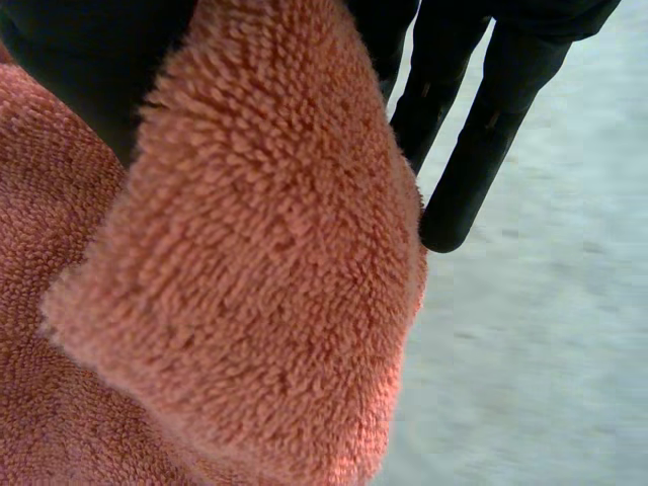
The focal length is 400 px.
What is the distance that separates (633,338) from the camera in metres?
0.483

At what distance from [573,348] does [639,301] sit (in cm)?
11.1

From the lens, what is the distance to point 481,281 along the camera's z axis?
510 millimetres

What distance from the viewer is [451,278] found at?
1.679ft

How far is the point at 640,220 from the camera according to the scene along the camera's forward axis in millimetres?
534

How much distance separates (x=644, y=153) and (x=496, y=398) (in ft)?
1.366

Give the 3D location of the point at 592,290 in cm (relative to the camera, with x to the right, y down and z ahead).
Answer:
(34.7, 6.4, 50.4)

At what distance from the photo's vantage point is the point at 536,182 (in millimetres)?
554

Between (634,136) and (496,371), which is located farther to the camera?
(634,136)

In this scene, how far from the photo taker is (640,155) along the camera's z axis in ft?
1.856

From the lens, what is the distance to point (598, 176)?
55.6cm

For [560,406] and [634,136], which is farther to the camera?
[634,136]

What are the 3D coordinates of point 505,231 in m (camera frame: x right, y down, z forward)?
(0.248, -0.011, 0.532)

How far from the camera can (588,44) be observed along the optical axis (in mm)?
632

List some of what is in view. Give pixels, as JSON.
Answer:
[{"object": "towel", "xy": [254, 285]}]

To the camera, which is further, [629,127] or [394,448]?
[629,127]

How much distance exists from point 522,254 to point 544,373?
14.8cm

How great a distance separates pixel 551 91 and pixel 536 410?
1.509ft
